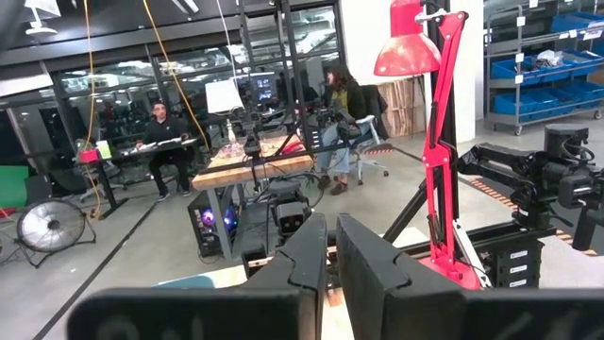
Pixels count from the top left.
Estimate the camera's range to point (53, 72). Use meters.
4.476 meters
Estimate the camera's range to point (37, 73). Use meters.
4.544 meters
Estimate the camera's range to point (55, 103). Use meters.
4.533 meters
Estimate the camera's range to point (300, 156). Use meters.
2.000 meters
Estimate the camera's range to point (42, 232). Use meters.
3.116 meters
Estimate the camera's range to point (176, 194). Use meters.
4.566 meters
